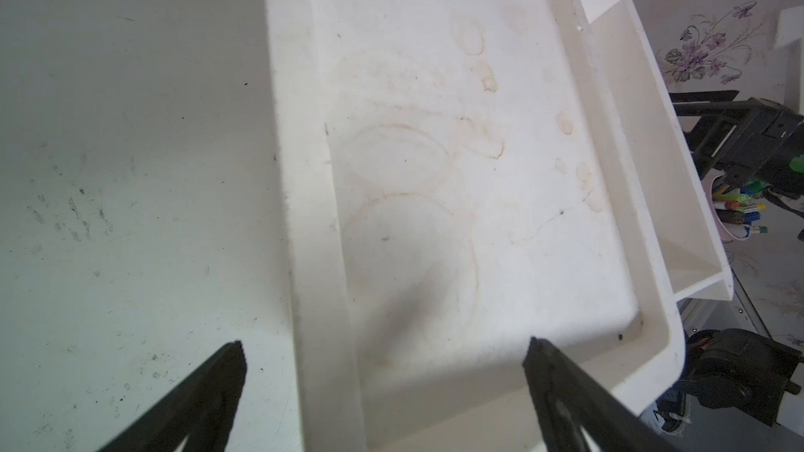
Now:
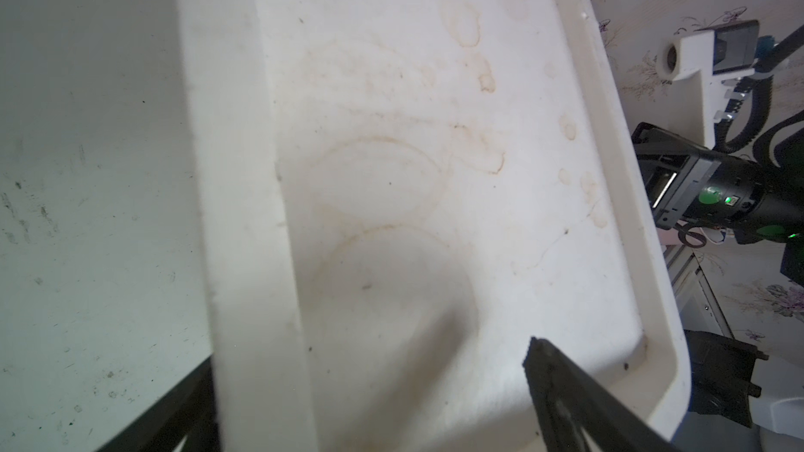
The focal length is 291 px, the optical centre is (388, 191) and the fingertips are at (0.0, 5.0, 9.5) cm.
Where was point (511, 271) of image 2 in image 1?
[509, 240]
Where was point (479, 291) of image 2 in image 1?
[479, 253]
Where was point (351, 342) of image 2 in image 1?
[372, 279]
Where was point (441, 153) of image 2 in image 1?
[449, 140]
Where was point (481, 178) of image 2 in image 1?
[483, 161]
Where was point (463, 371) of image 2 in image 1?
[464, 316]
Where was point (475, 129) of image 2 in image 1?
[478, 122]
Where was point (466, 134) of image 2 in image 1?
[471, 125]
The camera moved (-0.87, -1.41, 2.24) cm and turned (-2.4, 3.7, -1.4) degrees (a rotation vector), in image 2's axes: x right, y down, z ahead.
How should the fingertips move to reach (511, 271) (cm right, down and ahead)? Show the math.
Same point in image 1: (509, 240)
Lens distortion: small
Without the rotation = (509, 240) rotated by (2.4, -3.7, 1.4) degrees = (486, 229)
Shift in y = 229 - 271 = -42 px
Pixels from centre = 229 - 191 = 38 px
Depth = (focal length * move down - pixels from centre * move ahead) / shift = (291 * (-1.41) - 38 * 2.24) / (-42) = (-410.31 - 85.12) / (-42) = -495.43 / (-42) = 11.8 cm
Right of the camera ≈ 5.0 cm
Down from the camera ≈ 3.0 cm
Offset = (right, down, depth) - fingertips = (5.0, 3.0, 11.8) - (0.0, 5.0, 9.5) = (5.0, -2.0, 2.3) cm
Would the fingertips close on that exact spot? no
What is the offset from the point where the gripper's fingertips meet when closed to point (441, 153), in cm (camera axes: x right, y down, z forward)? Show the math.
Same point in image 1: (449, 140)
Lens distortion: small
Without the rotation = (449, 140) rotated by (2.4, -3.7, 1.4) degrees = (431, 129)
Shift in y = 129 - 153 = -24 px
Pixels from centre = 129 - 191 = -62 px
Depth = (focal length * move down - pixels from centre * move ahead) / shift = (291 * (-1.41) - (-62) * 2.24) / (-24) = (-410.31 - (-138.88)) / (-24) = -271.43 / (-24) = 11.3 cm
Right of the camera = (x - centre x) * depth / focal length = (441 - 388) * 11.3 / 291 = 2.1 cm
Down from the camera = (y - centre y) * depth / focal length = (153 - 191) * 11.3 / 291 = -1.5 cm
Offset = (right, down, depth) - fingertips = (2.1, -1.5, 11.3) - (0.0, 5.0, 9.5) = (2.1, -6.5, 1.8) cm
Would the fingertips close on that exact spot? no
